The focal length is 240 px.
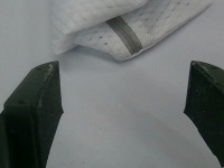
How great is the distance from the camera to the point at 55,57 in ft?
0.637

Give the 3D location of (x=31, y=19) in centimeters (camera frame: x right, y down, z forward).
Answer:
(-7.3, -5.9, 21.8)

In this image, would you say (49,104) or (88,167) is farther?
(88,167)

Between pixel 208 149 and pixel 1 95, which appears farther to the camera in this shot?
pixel 1 95

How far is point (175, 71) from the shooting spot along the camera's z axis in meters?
0.168

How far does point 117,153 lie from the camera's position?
0.151 m

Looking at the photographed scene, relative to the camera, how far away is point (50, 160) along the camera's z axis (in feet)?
0.517

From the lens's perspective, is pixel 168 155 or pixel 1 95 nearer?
pixel 168 155

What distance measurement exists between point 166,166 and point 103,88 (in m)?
0.065

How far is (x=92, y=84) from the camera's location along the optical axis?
176 millimetres

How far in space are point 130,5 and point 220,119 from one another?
0.114 m

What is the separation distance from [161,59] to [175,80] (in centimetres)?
1.8

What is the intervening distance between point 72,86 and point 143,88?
0.172 ft

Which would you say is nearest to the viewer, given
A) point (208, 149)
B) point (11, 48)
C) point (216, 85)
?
point (216, 85)

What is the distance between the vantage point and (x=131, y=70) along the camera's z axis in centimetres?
17.5

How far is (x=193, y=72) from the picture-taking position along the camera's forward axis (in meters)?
0.095

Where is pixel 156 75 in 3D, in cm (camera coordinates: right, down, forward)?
(3.1, -0.6, 16.9)

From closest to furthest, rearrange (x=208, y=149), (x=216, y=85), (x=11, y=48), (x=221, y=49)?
(x=216, y=85) → (x=208, y=149) → (x=221, y=49) → (x=11, y=48)

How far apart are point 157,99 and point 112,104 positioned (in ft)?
0.099

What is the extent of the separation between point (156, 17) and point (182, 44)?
29 mm

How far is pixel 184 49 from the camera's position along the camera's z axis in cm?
17.3

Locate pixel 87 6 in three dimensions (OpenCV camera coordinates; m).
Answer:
(-0.017, -0.055, 0.168)

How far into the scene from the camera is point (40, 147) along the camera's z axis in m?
0.073
